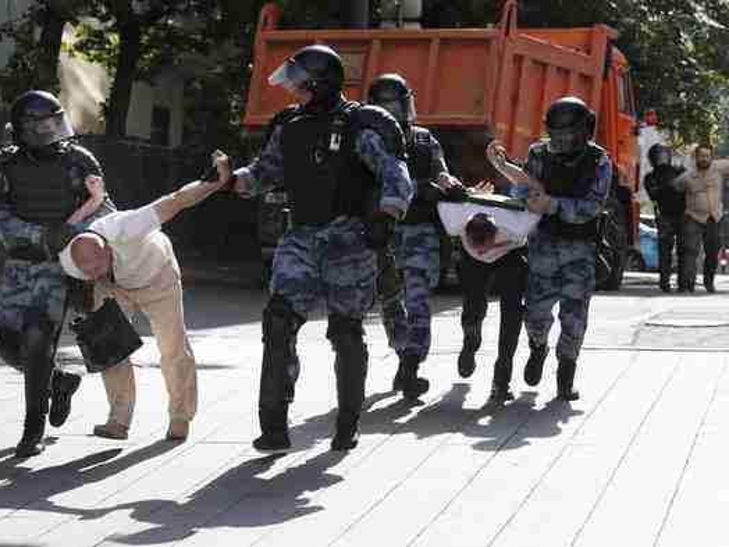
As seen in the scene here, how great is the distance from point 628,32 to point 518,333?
18.5 metres

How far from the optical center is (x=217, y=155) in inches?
286

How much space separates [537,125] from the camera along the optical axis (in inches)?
726

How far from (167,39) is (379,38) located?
949cm

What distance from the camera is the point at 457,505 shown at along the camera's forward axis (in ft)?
20.9

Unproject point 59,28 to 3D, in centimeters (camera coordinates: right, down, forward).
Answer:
(-402, -322, 2380)

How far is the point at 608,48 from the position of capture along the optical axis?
1971 cm

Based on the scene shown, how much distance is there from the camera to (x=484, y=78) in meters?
17.5

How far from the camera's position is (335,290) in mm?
7531

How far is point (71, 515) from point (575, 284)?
3802 millimetres

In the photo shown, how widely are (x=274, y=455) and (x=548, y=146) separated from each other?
2604mm

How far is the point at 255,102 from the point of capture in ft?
60.6

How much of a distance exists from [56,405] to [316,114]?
5.76ft

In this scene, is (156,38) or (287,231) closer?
(287,231)

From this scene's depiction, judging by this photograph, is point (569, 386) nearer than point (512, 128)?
Yes

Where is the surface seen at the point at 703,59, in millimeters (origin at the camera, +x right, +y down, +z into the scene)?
(5781, -3656, 30897)

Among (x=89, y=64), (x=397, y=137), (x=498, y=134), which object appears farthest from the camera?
(x=89, y=64)

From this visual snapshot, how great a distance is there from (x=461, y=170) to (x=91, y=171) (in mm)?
10335

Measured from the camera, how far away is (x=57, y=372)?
26.5ft

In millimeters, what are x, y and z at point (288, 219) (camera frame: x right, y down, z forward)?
(-323, -231, 7718)

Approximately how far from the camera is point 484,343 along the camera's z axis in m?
12.9

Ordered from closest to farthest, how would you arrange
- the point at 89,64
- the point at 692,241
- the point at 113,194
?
the point at 692,241
the point at 113,194
the point at 89,64
